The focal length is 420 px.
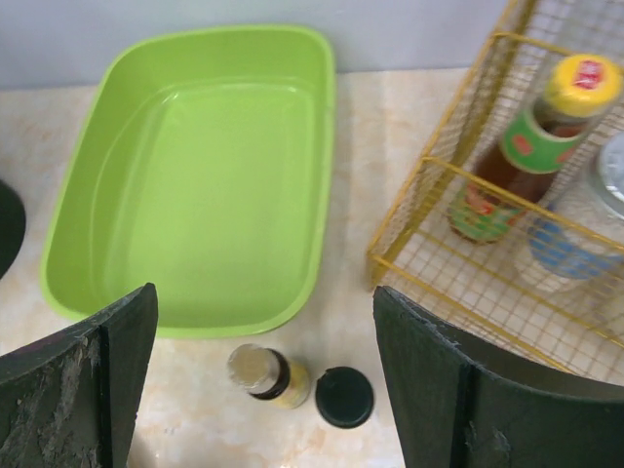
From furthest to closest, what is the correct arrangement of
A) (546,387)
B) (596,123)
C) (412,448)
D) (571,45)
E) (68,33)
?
1. (68,33)
2. (571,45)
3. (596,123)
4. (412,448)
5. (546,387)

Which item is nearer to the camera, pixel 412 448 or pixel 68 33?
pixel 412 448

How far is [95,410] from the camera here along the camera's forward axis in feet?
0.300

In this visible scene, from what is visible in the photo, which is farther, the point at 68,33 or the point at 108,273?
the point at 68,33

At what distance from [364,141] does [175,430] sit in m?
0.368

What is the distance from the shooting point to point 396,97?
0.520 meters

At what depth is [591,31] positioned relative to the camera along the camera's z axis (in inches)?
10.01

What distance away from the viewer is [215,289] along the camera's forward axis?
1.450 feet

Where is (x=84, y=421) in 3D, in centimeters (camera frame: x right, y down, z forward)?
(-4.9, 4.1, 8.6)

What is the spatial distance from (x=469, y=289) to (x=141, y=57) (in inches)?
18.02

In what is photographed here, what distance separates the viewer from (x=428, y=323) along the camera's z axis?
0.110 metres

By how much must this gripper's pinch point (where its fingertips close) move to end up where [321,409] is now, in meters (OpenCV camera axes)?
(0.023, 0.100, 0.142)

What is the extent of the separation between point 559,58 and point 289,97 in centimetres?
32.2

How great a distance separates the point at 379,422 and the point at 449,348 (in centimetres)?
32.0

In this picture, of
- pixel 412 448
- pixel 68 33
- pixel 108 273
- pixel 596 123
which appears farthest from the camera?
pixel 68 33

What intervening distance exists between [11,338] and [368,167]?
17.67 inches

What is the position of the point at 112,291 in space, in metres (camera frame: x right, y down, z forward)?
(-0.222, 0.063, 0.450)

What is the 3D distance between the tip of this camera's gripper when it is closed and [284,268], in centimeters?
29.4

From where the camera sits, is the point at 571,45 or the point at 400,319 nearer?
the point at 400,319

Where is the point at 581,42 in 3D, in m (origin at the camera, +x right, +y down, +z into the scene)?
(0.158, -0.113, 0.260)

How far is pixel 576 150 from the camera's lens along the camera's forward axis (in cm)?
28.1

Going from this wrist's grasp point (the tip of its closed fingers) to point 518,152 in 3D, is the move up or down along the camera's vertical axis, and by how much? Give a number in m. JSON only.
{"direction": "up", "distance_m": 0.072}

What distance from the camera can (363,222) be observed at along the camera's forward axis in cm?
45.7

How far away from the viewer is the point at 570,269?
0.321 meters

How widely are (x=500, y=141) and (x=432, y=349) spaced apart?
0.230 m

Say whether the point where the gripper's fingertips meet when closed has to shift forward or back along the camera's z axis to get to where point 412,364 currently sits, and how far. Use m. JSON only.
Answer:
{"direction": "back", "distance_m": 0.037}

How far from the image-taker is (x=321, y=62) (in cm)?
46.7
